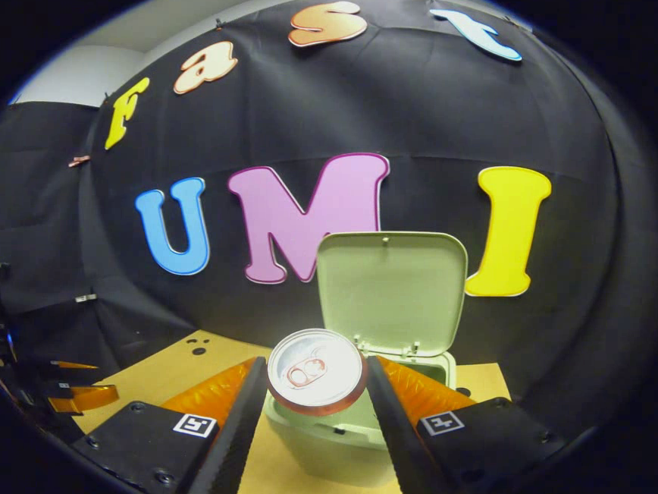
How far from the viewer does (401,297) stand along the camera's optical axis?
0.286 metres

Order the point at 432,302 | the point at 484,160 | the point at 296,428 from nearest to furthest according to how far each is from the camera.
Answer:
the point at 296,428
the point at 432,302
the point at 484,160

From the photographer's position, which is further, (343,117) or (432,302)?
(343,117)

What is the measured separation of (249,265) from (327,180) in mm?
291

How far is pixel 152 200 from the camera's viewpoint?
0.546 metres

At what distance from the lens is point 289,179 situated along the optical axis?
0.459m

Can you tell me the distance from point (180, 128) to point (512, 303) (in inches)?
36.52

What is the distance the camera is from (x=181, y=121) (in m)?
0.470

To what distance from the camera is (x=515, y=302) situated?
396 millimetres

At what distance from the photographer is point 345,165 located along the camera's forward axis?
420 millimetres

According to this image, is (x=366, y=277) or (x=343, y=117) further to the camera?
(x=343, y=117)

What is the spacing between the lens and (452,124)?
1.111 feet

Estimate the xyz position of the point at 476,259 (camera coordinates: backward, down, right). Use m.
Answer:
(-0.399, 0.022, 0.280)

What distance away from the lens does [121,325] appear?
26.98 inches

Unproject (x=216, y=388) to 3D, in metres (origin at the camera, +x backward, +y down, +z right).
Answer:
(-0.092, 0.079, -0.056)

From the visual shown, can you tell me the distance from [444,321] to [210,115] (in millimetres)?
667

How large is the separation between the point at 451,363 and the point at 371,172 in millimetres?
365

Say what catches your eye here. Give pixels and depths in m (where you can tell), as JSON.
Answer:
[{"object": "bin", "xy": [337, 440]}, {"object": "raised lid", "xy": [390, 293], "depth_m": 0.292}]
